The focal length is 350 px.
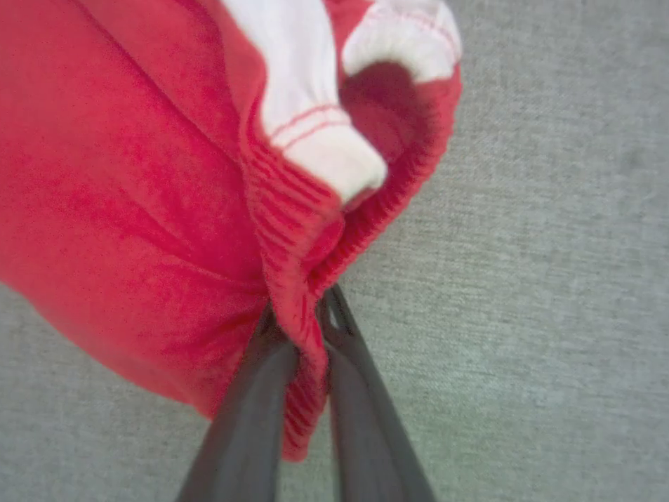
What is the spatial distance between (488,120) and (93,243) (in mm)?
120

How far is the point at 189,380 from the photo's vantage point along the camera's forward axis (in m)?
0.098

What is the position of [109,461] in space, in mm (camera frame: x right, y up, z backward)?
(-71, -67, -100)

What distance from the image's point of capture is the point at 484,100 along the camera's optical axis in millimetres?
101

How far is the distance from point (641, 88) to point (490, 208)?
56mm

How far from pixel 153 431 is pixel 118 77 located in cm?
10.8

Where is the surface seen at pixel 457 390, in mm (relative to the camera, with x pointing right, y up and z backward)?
(35, -40, -103)

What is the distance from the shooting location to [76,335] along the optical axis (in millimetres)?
98

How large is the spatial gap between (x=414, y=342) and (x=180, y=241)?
0.243 ft

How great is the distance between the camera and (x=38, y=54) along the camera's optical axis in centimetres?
9.1

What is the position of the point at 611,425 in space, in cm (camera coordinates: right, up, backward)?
(8.0, -5.1, -10.7)

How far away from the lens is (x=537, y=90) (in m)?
0.102

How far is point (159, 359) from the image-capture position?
9.7cm

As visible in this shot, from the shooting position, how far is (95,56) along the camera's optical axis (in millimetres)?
93

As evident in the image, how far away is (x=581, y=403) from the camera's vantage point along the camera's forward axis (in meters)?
0.105

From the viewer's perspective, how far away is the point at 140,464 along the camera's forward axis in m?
0.101

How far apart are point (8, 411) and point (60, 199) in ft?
0.236

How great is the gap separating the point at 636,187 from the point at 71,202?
0.164 m
